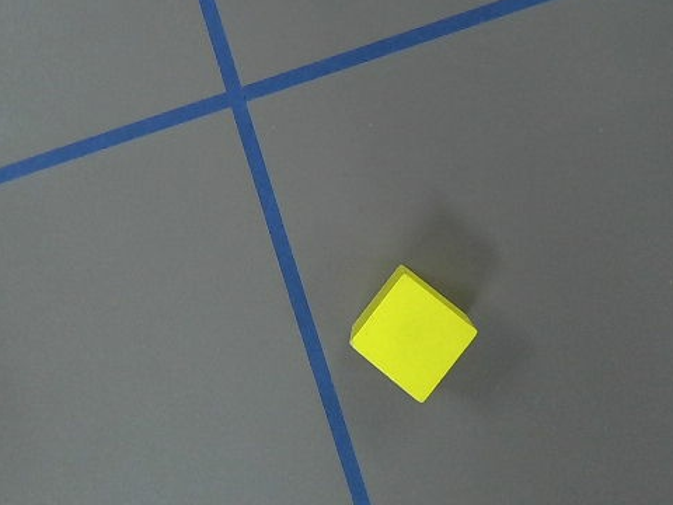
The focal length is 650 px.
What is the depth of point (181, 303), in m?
0.41
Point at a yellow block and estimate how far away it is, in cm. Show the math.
Pixel: (410, 333)
Endpoints: (381, 371), (441, 296)
Size in the image = √((441 − 381)² + (371 − 296)²) = 96 px
True size ≈ 5.2 cm
Distance from the camera = focal length × true size / size in the image = 650 × 5.2 / 96 = 35.2 cm
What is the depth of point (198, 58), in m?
0.41
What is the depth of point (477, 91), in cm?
40.2
